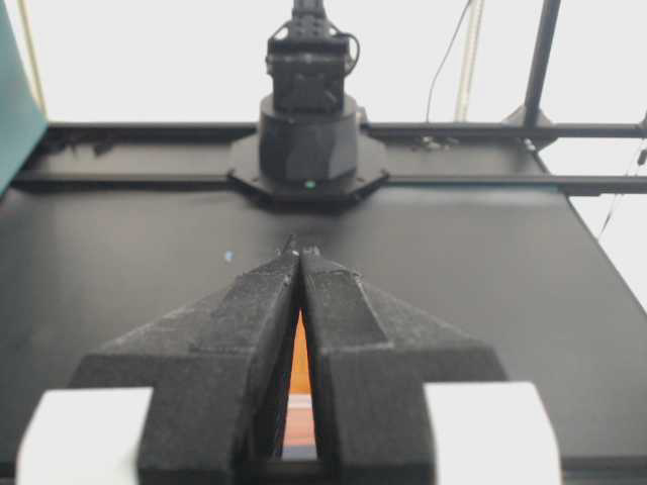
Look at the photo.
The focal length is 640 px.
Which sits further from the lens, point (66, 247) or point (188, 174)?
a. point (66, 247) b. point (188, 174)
b
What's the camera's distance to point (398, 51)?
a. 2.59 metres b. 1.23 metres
b
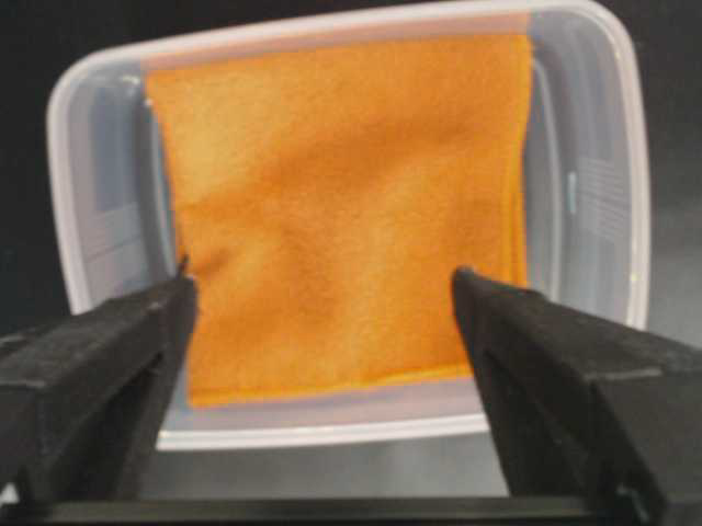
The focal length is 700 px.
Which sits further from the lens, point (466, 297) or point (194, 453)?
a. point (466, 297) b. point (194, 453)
b
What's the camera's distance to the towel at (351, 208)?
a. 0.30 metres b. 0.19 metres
a
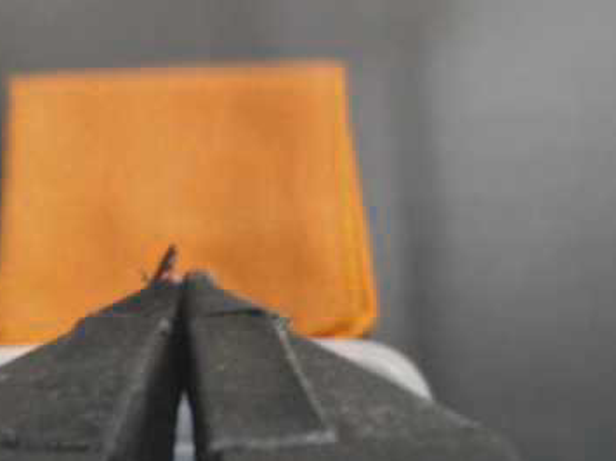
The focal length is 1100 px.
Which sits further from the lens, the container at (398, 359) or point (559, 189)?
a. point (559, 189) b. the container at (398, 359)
a
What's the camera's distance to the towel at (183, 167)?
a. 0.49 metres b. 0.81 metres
a
